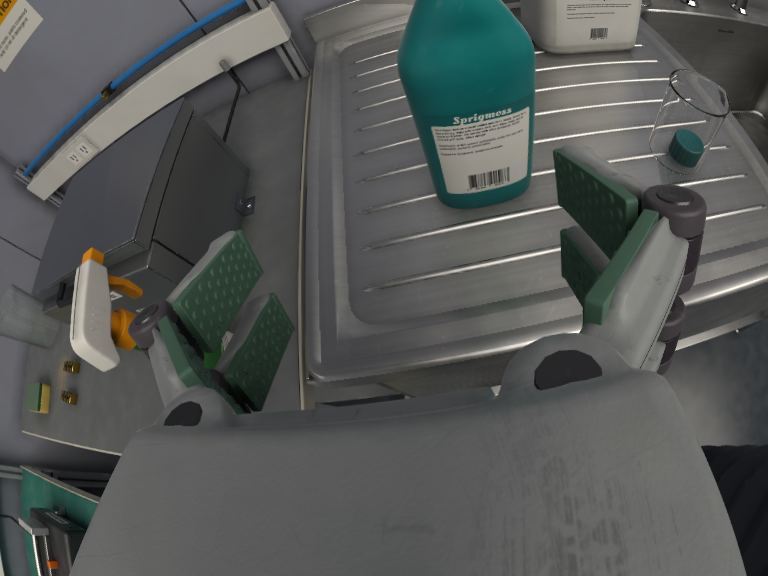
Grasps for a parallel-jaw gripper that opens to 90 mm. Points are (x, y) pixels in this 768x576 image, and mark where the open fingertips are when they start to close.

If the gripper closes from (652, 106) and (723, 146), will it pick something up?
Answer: Yes

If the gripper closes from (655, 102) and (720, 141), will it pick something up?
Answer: Yes

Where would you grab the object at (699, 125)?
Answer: [[647, 101], [719, 150]]

